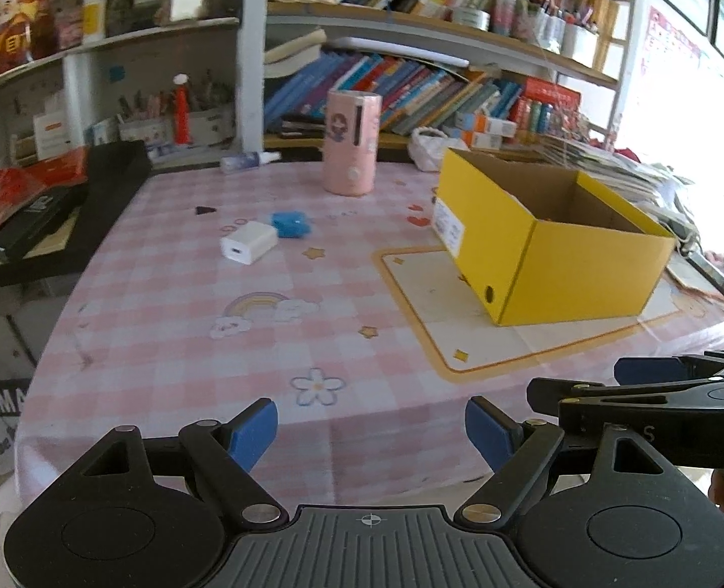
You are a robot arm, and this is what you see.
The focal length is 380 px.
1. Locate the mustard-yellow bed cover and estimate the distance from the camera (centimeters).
no mustard-yellow bed cover in view
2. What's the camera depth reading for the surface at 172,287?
35.7 cm
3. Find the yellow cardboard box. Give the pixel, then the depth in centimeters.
563,262, 31.0 cm
